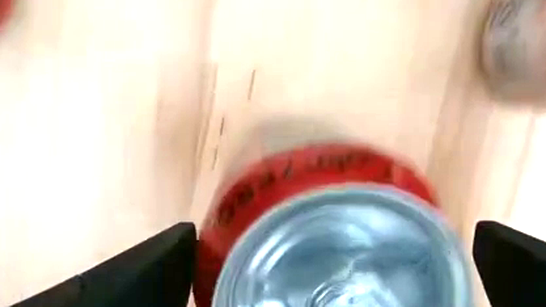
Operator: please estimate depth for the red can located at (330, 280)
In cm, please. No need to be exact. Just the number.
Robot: 8
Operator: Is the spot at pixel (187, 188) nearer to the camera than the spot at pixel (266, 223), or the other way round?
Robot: spot at pixel (266, 223)
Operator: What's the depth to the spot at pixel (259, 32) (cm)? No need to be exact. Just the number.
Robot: 19
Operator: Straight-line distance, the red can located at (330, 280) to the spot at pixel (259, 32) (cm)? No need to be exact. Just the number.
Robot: 14
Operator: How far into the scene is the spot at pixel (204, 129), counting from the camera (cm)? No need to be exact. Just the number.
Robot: 20
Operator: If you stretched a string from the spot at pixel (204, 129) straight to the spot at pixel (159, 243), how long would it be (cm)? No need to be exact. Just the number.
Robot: 11
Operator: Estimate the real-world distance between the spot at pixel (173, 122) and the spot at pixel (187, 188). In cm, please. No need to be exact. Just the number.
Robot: 3
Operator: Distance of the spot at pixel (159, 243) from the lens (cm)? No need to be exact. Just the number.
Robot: 9
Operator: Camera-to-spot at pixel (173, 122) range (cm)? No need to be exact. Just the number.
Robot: 20
